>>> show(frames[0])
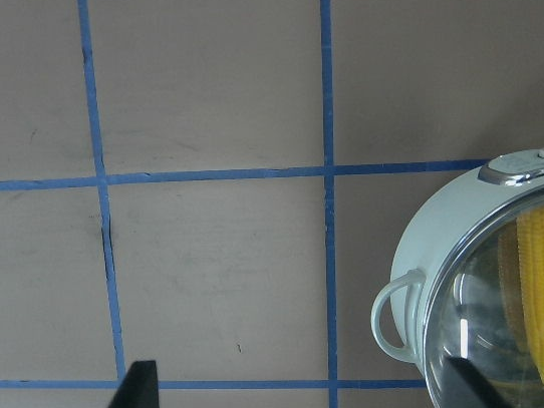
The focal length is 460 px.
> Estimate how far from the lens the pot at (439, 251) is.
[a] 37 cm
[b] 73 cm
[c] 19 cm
[a]
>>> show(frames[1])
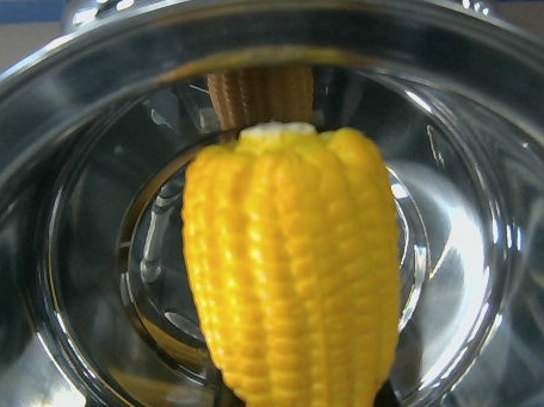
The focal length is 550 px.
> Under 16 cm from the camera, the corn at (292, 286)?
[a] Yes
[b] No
[a]
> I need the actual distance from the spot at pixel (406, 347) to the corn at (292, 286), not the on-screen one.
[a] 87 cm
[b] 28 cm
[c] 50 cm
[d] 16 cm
[d]
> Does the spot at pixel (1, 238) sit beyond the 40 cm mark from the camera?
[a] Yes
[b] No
[b]
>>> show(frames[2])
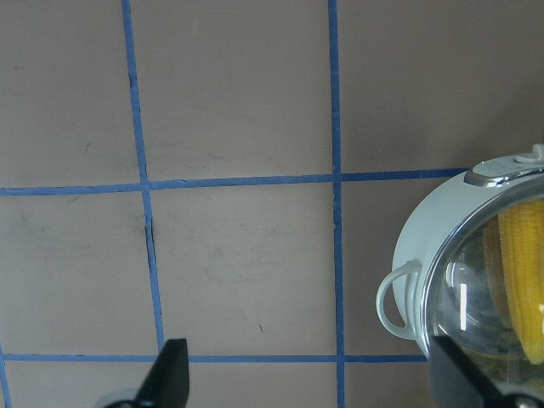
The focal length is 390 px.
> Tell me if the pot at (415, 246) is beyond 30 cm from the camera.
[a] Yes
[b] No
[a]
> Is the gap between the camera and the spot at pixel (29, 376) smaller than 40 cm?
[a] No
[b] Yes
[a]
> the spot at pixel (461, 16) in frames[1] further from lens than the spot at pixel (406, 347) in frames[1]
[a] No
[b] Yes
[a]
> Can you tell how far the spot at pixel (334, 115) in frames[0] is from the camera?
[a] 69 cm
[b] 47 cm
[b]
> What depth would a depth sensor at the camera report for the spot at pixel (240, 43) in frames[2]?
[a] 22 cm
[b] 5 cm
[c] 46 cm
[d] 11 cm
[c]
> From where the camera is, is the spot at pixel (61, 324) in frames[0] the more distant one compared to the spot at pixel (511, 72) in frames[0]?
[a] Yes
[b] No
[a]
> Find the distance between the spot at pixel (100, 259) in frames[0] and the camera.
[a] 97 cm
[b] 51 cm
[b]
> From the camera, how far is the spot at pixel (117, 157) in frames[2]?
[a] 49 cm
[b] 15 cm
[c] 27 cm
[a]
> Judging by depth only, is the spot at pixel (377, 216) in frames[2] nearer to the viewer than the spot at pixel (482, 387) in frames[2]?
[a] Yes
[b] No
[b]
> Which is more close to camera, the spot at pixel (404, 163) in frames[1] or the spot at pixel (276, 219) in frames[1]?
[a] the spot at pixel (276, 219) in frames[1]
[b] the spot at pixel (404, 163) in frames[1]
[a]
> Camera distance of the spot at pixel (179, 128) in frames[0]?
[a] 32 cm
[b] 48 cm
[b]
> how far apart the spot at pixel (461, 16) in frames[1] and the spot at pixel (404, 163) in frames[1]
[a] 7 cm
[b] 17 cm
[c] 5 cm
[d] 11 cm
[d]
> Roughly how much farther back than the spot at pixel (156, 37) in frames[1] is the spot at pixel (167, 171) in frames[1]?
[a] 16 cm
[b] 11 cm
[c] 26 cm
[b]
